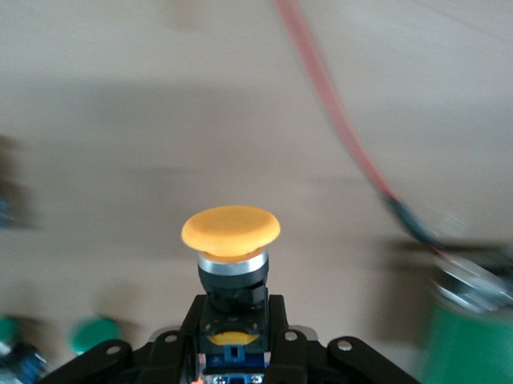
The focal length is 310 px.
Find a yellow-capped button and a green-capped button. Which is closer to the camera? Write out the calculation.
Yellow-capped button: at (228, 231), depth ≈ 11.3 cm
Green-capped button: at (94, 331), depth ≈ 28.0 cm
Compare the depths: 11.3 < 28.0
Closer: yellow-capped button
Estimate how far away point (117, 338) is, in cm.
29.6
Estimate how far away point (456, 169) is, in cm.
23.5
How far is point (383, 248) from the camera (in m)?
0.262
